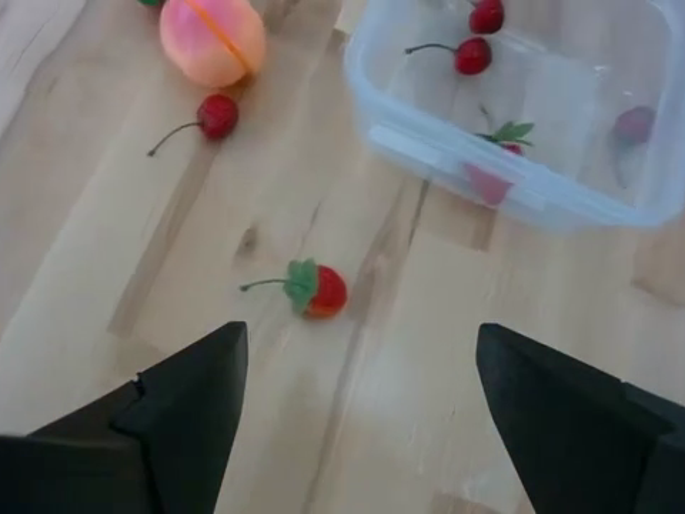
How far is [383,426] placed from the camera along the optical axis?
0.756 feet

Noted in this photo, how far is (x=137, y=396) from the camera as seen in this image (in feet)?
0.219

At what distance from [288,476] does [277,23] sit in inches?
10.35

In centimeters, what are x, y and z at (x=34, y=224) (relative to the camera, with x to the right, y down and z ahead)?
(-15.8, -1.7, 22.9)

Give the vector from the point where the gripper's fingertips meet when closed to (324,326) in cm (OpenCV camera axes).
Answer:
(-1.5, 1.6, 13.0)

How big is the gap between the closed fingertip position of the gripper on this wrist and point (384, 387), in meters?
0.136

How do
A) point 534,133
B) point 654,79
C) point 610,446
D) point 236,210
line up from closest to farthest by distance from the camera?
point 610,446
point 236,210
point 534,133
point 654,79

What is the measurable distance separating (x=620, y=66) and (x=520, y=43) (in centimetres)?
7.3

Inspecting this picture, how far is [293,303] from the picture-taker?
0.783ft

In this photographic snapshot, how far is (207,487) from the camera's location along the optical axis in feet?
0.260

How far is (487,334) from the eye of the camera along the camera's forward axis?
10.5 cm

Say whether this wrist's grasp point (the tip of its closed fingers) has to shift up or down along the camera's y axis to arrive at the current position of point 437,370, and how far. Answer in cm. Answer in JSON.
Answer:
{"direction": "down", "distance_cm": 3.9}

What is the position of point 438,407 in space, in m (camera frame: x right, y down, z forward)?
(0.049, 0.077, 0.238)

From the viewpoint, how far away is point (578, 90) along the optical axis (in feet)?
1.029

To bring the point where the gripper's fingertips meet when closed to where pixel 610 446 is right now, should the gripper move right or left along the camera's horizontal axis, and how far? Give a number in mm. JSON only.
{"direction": "right", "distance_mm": 33}

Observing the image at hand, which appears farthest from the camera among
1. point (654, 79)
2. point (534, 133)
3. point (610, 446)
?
point (654, 79)

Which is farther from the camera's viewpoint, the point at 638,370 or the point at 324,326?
the point at 638,370

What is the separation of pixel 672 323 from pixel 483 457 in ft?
0.467

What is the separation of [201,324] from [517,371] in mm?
175

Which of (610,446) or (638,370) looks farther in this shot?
(638,370)

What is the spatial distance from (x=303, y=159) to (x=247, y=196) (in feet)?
0.129

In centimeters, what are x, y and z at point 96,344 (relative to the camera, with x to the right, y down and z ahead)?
(-12.0, 4.3, 21.8)

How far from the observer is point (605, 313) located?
0.270 meters

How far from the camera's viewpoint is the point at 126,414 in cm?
6.1

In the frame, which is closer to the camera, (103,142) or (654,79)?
(103,142)

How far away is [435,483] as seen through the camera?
0.227m

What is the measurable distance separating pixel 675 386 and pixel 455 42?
246 mm
